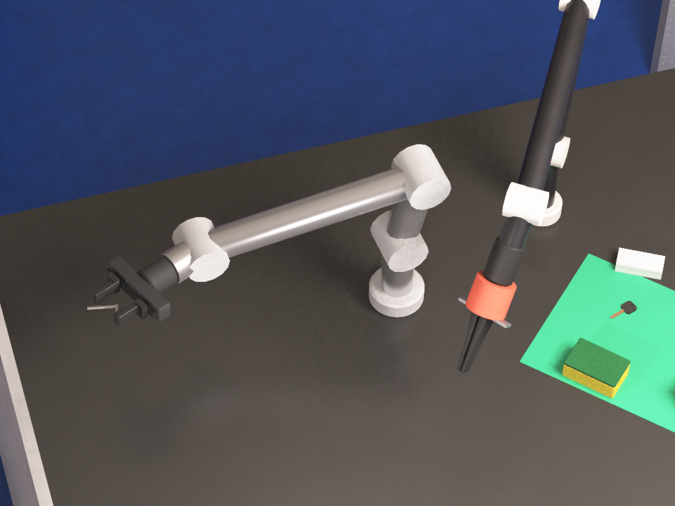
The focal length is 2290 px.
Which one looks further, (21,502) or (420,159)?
(21,502)

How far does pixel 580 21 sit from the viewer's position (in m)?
3.890

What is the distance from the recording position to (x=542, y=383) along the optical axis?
3993 millimetres

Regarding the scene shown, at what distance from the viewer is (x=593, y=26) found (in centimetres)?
560.3

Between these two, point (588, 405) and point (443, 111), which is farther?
point (443, 111)

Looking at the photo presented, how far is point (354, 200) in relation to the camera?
3848 millimetres

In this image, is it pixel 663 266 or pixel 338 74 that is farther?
pixel 338 74

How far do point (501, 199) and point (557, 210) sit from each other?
0.380 ft

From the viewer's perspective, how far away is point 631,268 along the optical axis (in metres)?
4.132

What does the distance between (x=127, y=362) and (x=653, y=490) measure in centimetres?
93.7

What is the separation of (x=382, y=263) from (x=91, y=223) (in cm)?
56.4

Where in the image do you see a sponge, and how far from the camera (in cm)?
[596, 367], 396.6 cm

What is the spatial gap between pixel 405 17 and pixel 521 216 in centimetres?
200.1

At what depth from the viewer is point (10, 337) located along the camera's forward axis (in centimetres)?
403.9

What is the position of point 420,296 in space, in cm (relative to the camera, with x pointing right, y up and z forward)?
(14.7, -7.8, 406.6)

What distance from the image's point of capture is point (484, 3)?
5.645 metres

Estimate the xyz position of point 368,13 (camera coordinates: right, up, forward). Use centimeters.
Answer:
(7.7, 59.0, 562.1)

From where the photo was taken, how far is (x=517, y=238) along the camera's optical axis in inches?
145.68
